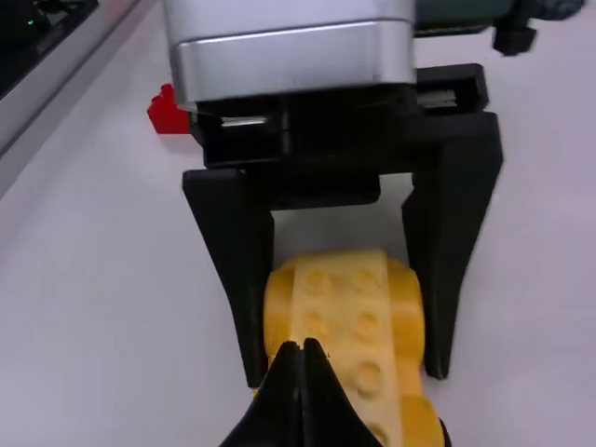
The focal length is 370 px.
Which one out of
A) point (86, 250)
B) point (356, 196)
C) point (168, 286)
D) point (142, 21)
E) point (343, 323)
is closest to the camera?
point (343, 323)

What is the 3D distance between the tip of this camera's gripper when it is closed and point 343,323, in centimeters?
2.0

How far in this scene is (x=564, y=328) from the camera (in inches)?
5.47

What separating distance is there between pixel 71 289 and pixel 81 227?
4.2 cm

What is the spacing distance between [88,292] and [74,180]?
0.315 feet

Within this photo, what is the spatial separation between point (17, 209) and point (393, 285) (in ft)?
0.770

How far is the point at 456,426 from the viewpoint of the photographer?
0.123 m

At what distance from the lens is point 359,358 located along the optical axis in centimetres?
10.1

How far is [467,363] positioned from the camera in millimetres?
135

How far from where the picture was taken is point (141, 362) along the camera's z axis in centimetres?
15.2

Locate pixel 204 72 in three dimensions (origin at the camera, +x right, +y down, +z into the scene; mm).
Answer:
(-20, -33, 76)

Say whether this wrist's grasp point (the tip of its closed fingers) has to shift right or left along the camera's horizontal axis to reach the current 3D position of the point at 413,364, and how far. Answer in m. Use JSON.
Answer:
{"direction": "right", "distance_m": 0.034}

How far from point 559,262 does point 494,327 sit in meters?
0.045

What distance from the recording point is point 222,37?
73mm

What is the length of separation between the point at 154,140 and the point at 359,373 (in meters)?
0.219

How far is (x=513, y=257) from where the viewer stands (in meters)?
0.161

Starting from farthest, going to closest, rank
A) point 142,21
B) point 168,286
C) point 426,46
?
1. point 142,21
2. point 426,46
3. point 168,286

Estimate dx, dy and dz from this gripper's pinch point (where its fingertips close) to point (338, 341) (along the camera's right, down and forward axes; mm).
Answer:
(11, -2, 11)

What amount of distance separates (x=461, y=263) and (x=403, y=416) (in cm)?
4.8

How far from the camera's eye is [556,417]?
12.1 centimetres

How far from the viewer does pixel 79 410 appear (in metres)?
0.142

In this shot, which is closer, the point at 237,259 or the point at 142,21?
the point at 237,259

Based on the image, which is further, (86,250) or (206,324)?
(86,250)

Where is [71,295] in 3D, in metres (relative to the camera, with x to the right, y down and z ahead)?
(-0.112, 0.033, 0.178)

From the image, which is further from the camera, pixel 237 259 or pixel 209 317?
pixel 209 317

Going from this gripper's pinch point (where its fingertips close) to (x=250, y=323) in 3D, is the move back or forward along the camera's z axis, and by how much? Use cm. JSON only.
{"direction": "forward", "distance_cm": 2.5}

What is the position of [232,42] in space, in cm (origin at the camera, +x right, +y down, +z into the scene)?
(-1.3, -3.7, 7.3)
